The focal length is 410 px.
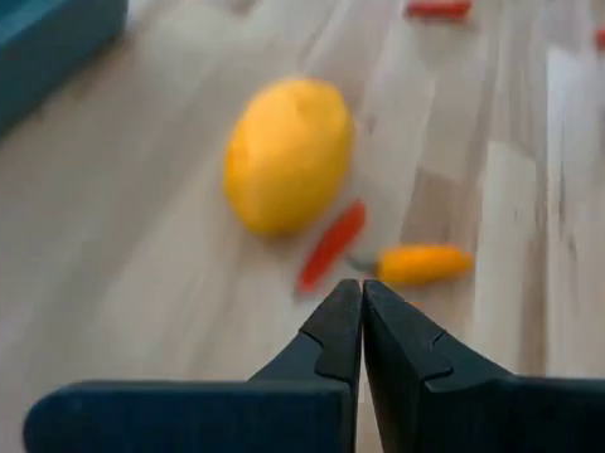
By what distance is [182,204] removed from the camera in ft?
0.647

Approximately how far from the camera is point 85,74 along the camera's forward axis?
22.2 cm

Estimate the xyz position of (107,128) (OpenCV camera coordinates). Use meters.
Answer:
(-0.097, -0.049, 0.209)

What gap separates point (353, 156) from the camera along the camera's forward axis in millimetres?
233

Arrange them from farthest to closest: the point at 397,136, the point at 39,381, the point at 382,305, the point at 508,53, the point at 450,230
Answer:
the point at 508,53, the point at 397,136, the point at 450,230, the point at 39,381, the point at 382,305

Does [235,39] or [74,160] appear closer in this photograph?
[74,160]

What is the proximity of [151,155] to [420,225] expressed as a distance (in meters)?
0.143

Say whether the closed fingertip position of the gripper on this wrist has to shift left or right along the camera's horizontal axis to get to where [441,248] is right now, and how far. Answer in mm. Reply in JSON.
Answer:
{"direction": "right", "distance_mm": 54}

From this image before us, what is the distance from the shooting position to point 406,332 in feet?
0.237

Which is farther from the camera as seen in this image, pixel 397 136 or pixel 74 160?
pixel 397 136

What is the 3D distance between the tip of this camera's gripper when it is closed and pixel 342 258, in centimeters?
9.2

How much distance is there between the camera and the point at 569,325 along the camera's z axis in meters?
0.208

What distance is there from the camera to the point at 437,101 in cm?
27.2

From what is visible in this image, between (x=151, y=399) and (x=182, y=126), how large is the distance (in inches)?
7.99

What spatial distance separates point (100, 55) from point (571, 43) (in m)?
0.374

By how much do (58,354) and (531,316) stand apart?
0.711ft

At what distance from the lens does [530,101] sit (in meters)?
0.294

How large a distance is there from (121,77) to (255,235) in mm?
117

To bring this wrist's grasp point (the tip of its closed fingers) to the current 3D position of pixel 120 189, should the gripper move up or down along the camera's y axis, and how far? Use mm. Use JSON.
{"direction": "up", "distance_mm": 37}

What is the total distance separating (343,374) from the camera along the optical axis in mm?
59

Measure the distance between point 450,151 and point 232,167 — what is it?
0.149 metres

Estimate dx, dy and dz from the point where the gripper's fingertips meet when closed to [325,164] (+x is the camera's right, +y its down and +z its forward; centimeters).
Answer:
(-0.7, -4.6, 6.0)

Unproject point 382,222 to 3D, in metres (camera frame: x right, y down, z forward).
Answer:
(0.043, -0.002, 0.215)

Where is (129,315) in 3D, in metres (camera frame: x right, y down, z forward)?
(-0.070, 0.036, 0.169)

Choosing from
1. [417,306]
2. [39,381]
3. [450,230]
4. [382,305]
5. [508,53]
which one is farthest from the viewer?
[508,53]

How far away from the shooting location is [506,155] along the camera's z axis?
0.260 metres

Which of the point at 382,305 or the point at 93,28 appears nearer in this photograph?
the point at 382,305
